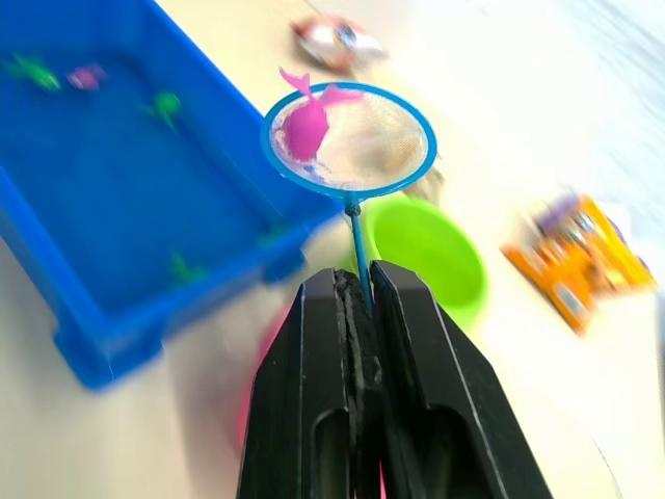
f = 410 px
Guess how far the pink fish at 306,124 is from the lens. Answer in inches.
6.8
Measured from the camera, is the point at 36,233 farther than the point at 101,400? (Y/N)
N.
Q: distance between the point at 585,361 and the pink fish at 306,124 (inches)?
17.0
If you measured from the camera, would the point at 585,361 or the point at 127,430 be closer?
point at 127,430
Depth check: is the point at 55,273 in front of the point at 606,74 from the camera's point of view? (Y/N)
Y.
So how far away from us is the point at 636,139 in this picture (inches)?
24.7
distance from the point at 55,273 to the point at 636,139 (inches)?
30.3
